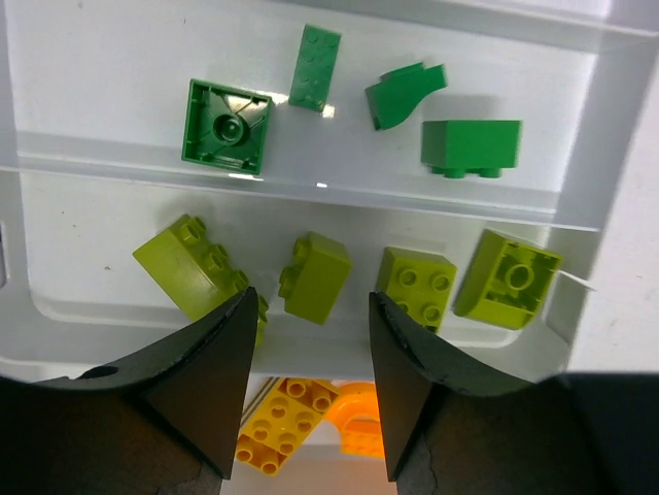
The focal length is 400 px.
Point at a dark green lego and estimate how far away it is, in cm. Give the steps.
Pixel: (228, 119)
Endpoints: (186, 119), (265, 135)
Size in pixels = sqrt((265 - 186)^2 + (135 - 119)^2) = 81 px
True size: about 3.2 cm
Distance = focal length * true size / size in pixels = 400 * 3.2 / 81 = 15.8 cm
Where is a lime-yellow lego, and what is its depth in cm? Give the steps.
Pixel: (417, 278)
Endpoints: (377, 276), (448, 296)
Size in pixels = sqrt((448 - 377)^2 + (296 - 276)^2) = 74 px
True size: about 3.5 cm
Distance = focal length * true size / size in pixels = 400 * 3.5 / 74 = 18.9 cm
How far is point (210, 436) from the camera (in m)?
0.092
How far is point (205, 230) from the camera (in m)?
0.189
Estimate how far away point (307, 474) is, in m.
0.228
